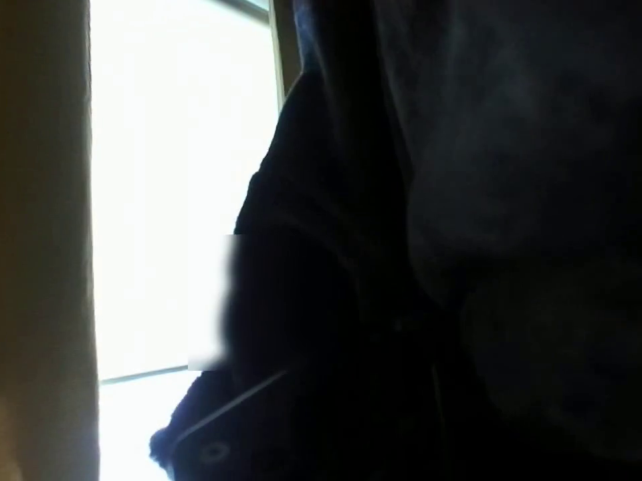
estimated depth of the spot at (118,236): 101cm.
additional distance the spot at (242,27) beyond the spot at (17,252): 58cm.
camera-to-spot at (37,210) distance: 69cm.
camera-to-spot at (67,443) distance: 68cm.
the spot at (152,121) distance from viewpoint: 107cm.
